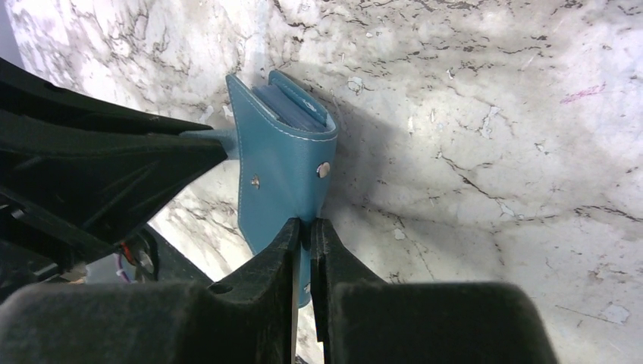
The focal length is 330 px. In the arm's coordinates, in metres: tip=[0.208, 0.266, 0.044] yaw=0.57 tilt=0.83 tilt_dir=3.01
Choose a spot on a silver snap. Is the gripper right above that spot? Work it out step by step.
Silver snap: at (324, 167)
Where the gripper would land: (350, 201)
Offset right in the image ≈ 0.012 m, after correcting for the viewing angle (in raw pixels, the point is left of the landing spot)
Offset up in the image ≈ 0.032 m
Image right, in the arm's axes = (cos(yaw), sin(yaw)) = (cos(0.57), sin(0.57)) = (0.842, 0.540)
Image up, in the arm's axes = (-sin(yaw), cos(yaw)) = (-0.540, 0.842)
Move = offset right × image right + offset up × image up = 0.012 × (0.842, 0.540) + 0.032 × (-0.540, 0.842) = (-0.007, 0.033) m
New position = tip + move = (0.208, 0.266) + (-0.007, 0.033) = (0.201, 0.299) m
Length of the move = √((-0.007)² + 0.033²) = 0.034 m
Lined up (within 0.02 m)? 0.034 ≥ 0.02, so no
